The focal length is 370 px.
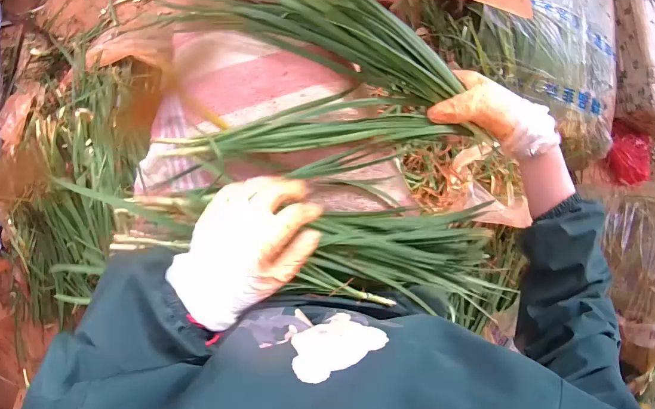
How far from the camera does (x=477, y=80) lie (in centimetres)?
35.2

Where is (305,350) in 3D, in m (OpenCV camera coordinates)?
(-0.012, 0.099, 0.236)

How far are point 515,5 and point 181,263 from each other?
575 mm

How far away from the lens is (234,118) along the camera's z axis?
1.146 ft

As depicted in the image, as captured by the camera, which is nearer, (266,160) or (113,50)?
(266,160)

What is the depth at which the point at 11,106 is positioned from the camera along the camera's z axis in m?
0.52

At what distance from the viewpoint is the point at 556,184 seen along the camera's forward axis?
32.8 cm

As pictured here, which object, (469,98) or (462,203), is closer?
(469,98)

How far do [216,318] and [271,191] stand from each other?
0.11 metres

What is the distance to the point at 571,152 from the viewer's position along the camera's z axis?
75.0 centimetres

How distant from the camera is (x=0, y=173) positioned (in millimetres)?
562

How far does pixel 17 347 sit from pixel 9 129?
28.99 inches

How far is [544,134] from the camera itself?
1.055ft

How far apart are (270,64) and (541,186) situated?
1.008 feet

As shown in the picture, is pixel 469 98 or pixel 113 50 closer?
pixel 469 98

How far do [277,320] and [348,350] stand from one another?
0.08 metres

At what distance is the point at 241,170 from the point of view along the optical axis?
1.188 feet

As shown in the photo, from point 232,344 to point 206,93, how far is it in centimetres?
24.1

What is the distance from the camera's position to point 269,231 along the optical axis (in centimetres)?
27.4

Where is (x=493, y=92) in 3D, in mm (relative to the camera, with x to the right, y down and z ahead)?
(176, -113, 341)

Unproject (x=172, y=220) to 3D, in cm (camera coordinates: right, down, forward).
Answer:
(-15.0, 1.6, 33.4)
